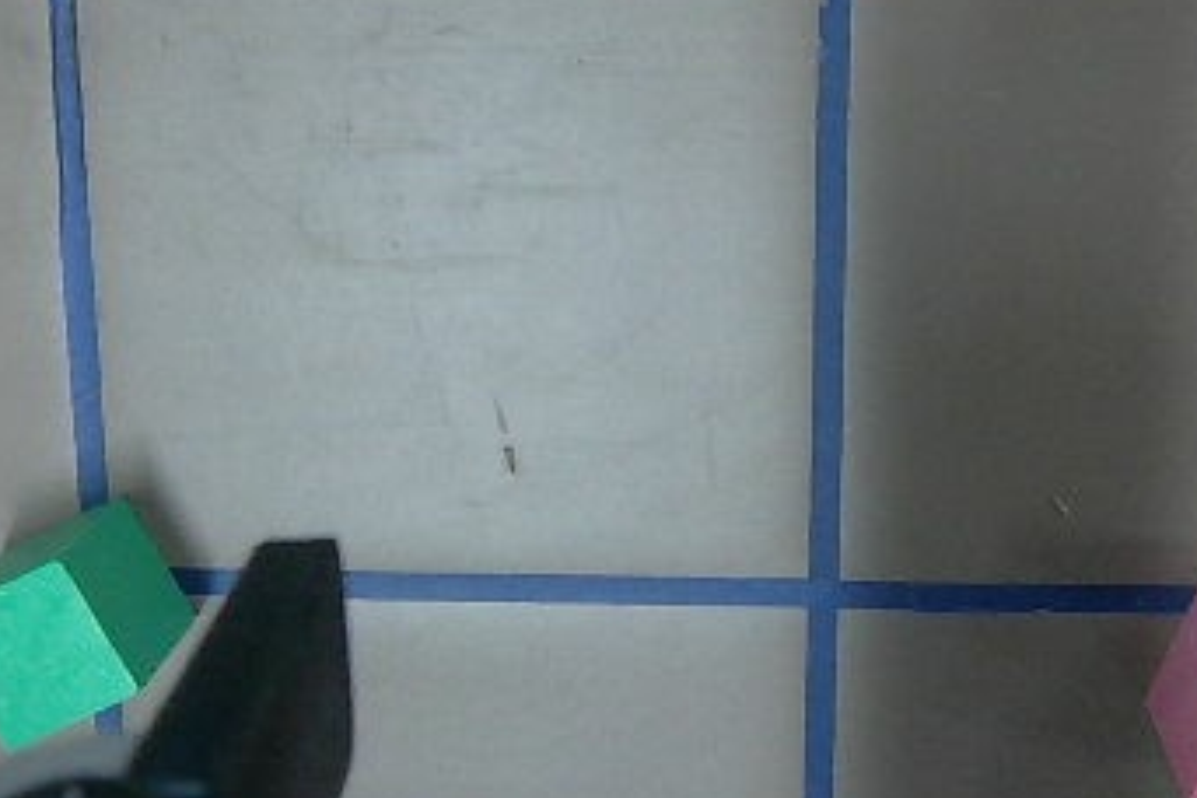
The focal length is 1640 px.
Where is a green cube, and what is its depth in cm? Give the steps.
Position in the image: (71, 621)
Endpoints: (17, 544), (111, 704)
Size in the image = √((111 − 17)² + (704 − 544)²) = 186 px
True size ≈ 5.8 cm
Distance from the camera = focal length × true size ÷ size in the image = 1640 × 5.8 ÷ 186 = 51.1 cm
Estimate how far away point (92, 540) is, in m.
0.513
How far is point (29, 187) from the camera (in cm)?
52.0
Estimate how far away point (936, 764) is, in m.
0.543
